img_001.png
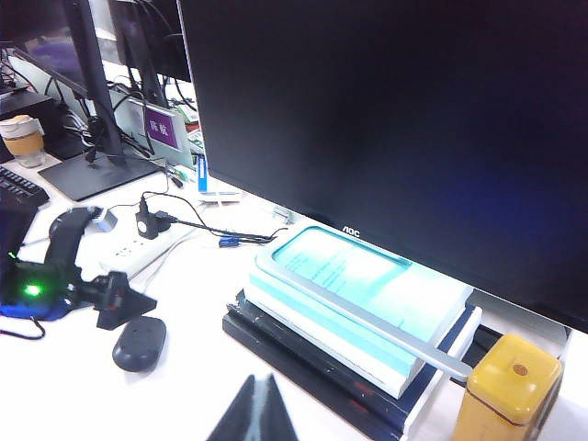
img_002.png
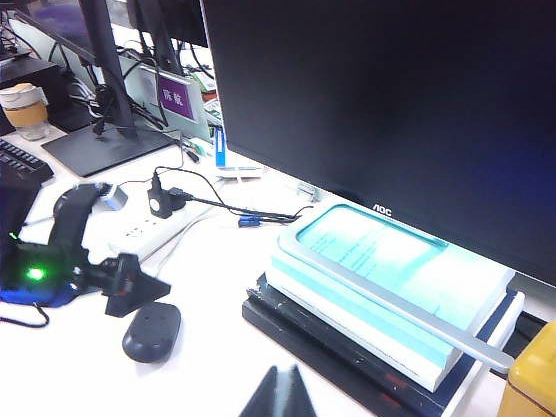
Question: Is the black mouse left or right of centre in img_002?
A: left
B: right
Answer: A: left

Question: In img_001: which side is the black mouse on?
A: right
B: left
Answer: B: left

